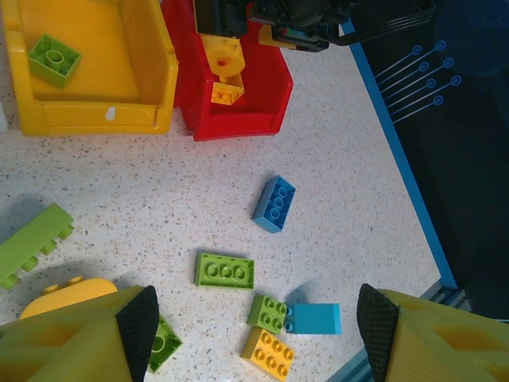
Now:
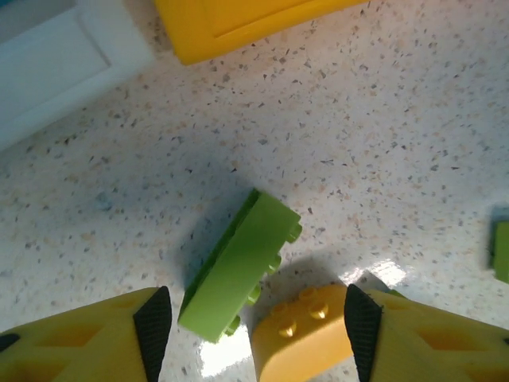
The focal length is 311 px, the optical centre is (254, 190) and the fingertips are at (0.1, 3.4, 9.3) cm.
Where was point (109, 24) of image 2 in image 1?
out of view
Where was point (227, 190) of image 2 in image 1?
[31, 211]
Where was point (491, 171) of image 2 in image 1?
[197, 229]
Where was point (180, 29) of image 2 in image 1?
[28, 118]
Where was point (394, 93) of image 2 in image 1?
[147, 180]
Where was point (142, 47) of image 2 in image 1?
[2, 121]
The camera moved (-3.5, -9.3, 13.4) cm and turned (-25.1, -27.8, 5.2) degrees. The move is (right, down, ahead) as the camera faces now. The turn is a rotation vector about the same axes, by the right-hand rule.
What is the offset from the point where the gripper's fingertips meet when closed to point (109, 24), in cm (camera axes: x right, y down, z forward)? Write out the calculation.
Same point in image 1: out of view, so can't triangulate
Depth by eye ≈ 10.3 cm
Right of the camera = (x − centre x) × depth / focal length = (109 − 254) × 10.3 / 311 = -4.8 cm
Down from the camera = (y − centre y) × depth / focal length = (24 − 190) × 10.3 / 311 = -5.5 cm
Offset = (right, down, depth) − fingertips = (-4.8, -5.5, 10.3) − (0.1, 3.4, 9.3) = (-4.9, -8.9, 1.0) cm
Would closing now pinch that exact spot? no
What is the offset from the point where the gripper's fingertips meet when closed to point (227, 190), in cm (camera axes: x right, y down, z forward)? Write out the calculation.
Same point in image 1: (31, 211)
Lens distortion: small
Corrected for the turn = (31, 211) rotated by (25.1, 27.8, -5.2) degrees = (203, 88)
Parallax in y = 88 − 190 = -102 px
Pixels from centre = 88 − 190 = -102 px
Depth = (focal length × move down − pixels from centre × move ahead) / parallax = (311 × (-9.3) − (-102) × 13.4) / (-102) = (-2892.3 − (-1366.8)) / (-102) = -1525.5 / (-102) = 15.0 cm
Right of the camera = (x − centre x) × depth / focal length = (227 − 254) × 15.0 / 311 = -1.3 cm
Down from the camera = (y − centre y) × depth / focal length = (190 − 190) × 15.0 / 311 = 0.0 cm
Offset = (right, down, depth) − fingertips = (-1.3, 0.0, 15.0) − (0.1, 3.4, 9.3) = (-1.4, -3.4, 5.7) cm
Would closing now pinch that exact spot? no
